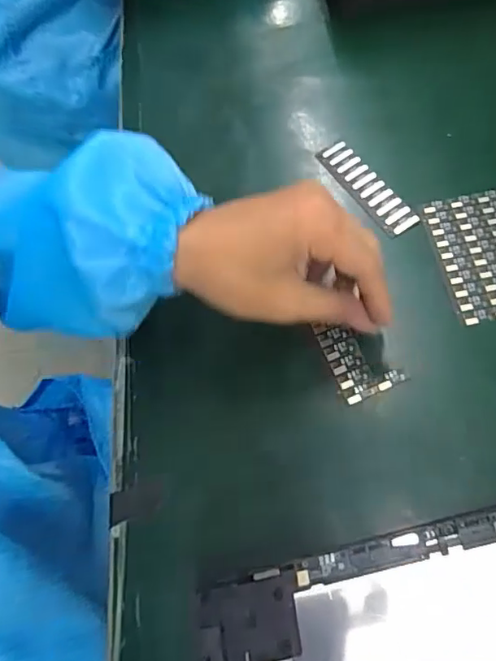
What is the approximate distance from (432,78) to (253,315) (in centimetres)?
28.8

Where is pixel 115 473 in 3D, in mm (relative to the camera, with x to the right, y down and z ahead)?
(-70, 77, 314)

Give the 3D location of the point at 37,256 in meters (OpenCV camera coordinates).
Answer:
(-0.102, -0.039, 0.277)

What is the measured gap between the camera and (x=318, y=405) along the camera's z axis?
309 mm

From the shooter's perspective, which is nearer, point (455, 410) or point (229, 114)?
point (455, 410)

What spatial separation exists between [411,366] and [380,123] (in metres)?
0.215

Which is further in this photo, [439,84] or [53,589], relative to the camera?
[439,84]

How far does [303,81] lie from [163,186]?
229 mm

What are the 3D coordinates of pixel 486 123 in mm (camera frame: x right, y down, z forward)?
(202, -176, 399)

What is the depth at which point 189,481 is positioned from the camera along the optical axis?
12.10 inches

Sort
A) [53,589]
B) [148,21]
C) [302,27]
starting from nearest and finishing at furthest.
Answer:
[53,589] < [302,27] < [148,21]

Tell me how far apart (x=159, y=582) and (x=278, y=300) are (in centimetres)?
15.4

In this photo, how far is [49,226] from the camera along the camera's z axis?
261 millimetres

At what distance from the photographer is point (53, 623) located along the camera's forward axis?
324 mm

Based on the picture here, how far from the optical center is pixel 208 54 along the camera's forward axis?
48.5 centimetres

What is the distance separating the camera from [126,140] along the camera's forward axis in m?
0.274

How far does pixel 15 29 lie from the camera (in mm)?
589

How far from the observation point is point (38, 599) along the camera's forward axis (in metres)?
0.320

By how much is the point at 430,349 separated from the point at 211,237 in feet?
0.492

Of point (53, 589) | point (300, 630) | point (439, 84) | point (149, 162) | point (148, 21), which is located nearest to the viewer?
point (300, 630)

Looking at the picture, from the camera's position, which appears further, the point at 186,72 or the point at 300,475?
the point at 186,72

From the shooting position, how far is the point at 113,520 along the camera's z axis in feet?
1.001

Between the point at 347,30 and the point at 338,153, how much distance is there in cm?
15.3
